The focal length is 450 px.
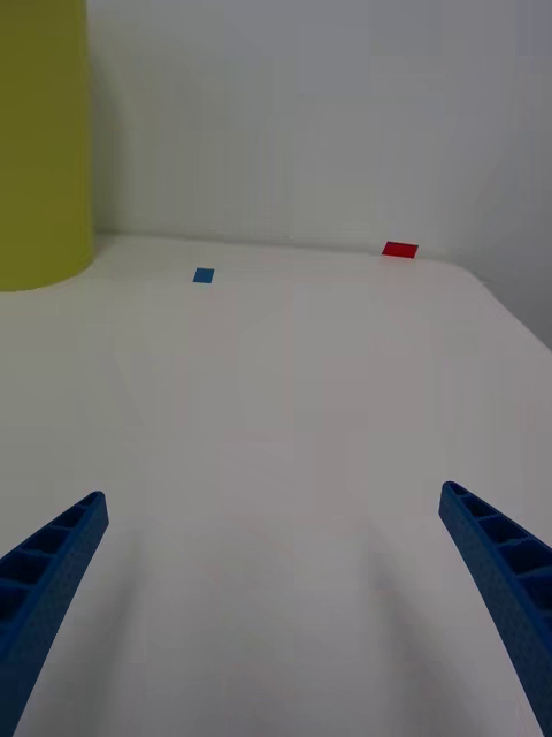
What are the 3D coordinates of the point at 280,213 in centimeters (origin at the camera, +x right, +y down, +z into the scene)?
(1.1, -19.4, 55.4)

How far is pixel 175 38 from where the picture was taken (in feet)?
1.46

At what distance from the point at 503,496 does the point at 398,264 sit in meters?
0.38

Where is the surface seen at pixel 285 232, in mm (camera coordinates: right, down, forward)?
(18, -176, 568)

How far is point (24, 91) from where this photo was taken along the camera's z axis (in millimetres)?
324

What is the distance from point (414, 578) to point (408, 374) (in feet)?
0.59

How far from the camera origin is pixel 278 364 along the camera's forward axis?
13.90 inches

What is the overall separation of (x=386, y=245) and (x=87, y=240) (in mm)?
363

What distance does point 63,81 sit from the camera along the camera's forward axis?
345mm

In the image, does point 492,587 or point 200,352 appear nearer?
point 492,587

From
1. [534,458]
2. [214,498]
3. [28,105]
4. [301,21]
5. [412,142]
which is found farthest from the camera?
[412,142]

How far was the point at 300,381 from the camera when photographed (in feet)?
1.10

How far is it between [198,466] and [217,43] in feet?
1.41

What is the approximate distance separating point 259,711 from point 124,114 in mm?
531

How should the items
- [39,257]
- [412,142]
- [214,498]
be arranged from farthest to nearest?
1. [412,142]
2. [39,257]
3. [214,498]

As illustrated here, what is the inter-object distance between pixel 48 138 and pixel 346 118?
31.0 cm

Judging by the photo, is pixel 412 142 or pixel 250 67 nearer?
pixel 250 67

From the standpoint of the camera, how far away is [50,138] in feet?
1.16

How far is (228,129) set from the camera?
0.49 m

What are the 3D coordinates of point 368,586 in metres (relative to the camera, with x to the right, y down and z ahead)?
(0.045, 0.099, 0.207)

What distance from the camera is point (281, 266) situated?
523mm

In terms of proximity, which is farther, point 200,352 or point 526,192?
point 526,192

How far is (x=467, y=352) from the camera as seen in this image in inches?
15.89
